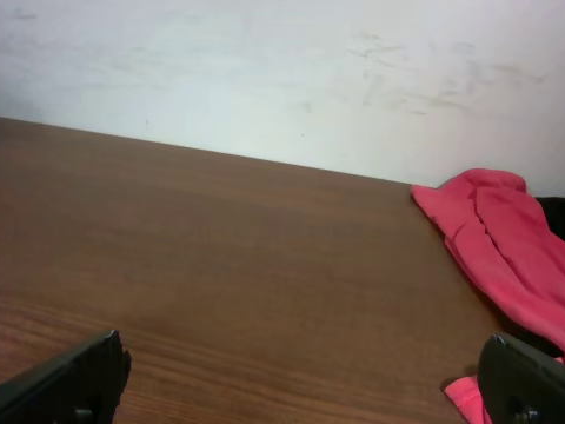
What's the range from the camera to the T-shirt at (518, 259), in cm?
About 42.2 cm
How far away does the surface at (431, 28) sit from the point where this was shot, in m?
About 0.493 m
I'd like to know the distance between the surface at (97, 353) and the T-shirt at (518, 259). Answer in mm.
About 460 mm
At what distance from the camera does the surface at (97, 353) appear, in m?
About 0.084 m
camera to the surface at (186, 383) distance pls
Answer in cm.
About 27.5 cm
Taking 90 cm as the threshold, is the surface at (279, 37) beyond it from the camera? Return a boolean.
False
